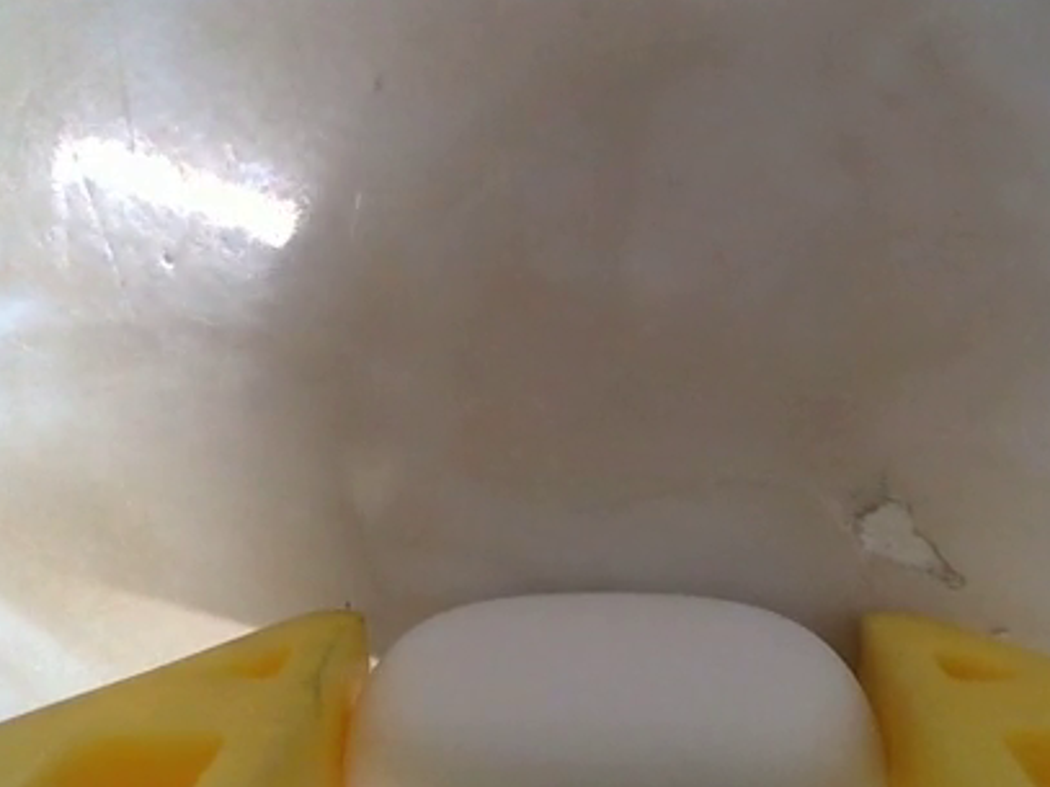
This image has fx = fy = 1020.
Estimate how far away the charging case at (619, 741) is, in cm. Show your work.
Actual size ≈ 4.2 cm
Opposite edges: (354, 741), (878, 741)
Size in the image = 878 − 354 = 524 px
Distance = focal length × actual size / size in the image = 1020 × 4.2 / 524 = 8.2 cm
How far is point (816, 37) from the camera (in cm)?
6.7
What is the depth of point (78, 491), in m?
0.092
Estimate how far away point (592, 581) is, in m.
0.091
